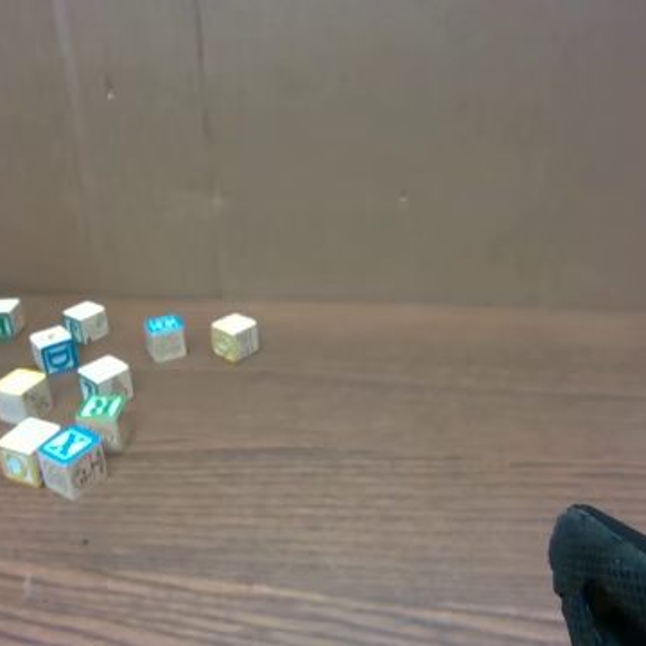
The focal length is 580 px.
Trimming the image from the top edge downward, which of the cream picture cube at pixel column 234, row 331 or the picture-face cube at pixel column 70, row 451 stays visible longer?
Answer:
The picture-face cube
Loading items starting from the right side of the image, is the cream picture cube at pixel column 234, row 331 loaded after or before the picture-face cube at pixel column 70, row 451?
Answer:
Before
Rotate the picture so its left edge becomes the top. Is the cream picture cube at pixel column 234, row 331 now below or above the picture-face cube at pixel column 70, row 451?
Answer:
Below
